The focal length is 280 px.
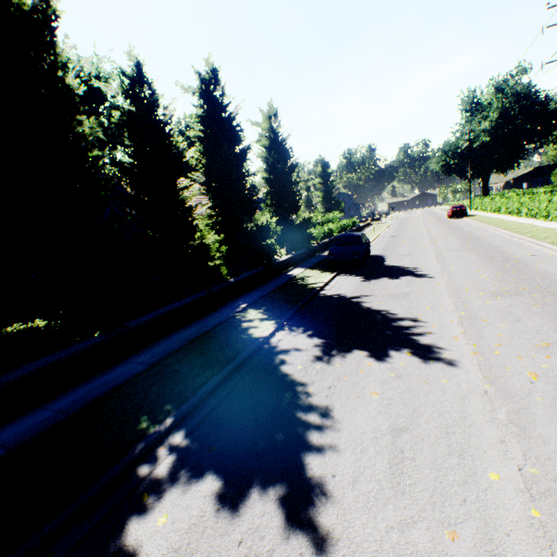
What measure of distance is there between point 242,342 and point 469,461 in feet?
16.3

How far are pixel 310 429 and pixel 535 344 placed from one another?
14.9 feet

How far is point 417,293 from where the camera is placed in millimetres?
8945

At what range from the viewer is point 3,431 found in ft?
15.9

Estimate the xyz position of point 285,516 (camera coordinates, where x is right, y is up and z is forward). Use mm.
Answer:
(66, -2397, 2805)

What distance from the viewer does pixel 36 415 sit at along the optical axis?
5164 millimetres

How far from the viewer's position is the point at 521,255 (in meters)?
11.8

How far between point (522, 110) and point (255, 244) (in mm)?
67002

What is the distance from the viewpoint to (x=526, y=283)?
8.34 metres

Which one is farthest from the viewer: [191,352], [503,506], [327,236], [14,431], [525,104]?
[525,104]

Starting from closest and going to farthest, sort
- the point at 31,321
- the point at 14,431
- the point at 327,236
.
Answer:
the point at 14,431 → the point at 31,321 → the point at 327,236

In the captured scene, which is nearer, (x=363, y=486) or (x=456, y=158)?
(x=363, y=486)

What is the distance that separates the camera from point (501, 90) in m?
48.3

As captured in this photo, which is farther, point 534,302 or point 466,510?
point 534,302

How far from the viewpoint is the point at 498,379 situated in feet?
14.2

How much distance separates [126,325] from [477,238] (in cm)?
2001

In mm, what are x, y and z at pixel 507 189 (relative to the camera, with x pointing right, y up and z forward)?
(60214, 23423, 73125)

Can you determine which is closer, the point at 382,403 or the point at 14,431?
the point at 382,403

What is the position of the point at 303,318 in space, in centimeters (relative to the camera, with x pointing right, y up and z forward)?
(75, -120, 841)

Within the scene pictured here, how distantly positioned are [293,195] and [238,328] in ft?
45.6

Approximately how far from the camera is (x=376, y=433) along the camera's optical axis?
3.65 meters

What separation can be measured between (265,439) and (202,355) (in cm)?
323

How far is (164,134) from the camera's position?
402 inches
